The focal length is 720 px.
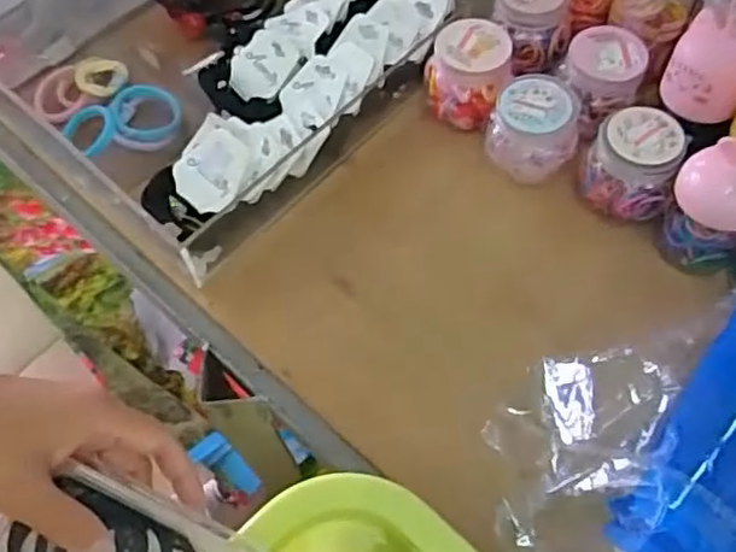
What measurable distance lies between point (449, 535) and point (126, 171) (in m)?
0.34

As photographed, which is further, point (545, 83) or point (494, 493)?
point (545, 83)

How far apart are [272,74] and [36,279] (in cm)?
73.5

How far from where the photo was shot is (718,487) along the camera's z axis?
1.031 ft

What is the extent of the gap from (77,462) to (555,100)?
13.97 inches

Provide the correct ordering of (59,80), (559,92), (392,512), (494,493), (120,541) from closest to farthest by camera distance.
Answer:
(120,541) → (392,512) → (494,493) → (559,92) → (59,80)

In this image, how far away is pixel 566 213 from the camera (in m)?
0.50

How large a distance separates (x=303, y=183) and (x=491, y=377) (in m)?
0.19

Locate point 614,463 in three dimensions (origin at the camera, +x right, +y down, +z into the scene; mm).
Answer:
(113, 86, 329)

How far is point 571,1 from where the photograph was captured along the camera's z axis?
1.777 feet

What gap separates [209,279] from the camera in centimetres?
48.3

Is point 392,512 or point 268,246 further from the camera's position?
point 268,246

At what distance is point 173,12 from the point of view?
0.59 meters

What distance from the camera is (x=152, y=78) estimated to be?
0.56m

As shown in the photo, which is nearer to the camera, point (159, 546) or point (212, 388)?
point (159, 546)

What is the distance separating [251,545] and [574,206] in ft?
1.00

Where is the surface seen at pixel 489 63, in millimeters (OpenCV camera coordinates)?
(83, -145, 491)

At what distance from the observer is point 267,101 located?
0.52 meters

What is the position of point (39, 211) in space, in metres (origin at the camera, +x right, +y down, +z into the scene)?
(-0.533, -0.105, 1.168)

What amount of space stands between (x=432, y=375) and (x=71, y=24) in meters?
0.40

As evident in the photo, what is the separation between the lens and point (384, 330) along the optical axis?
1.534ft

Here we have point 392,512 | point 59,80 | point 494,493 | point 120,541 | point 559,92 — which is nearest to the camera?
point 120,541

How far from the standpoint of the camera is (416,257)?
19.27 inches
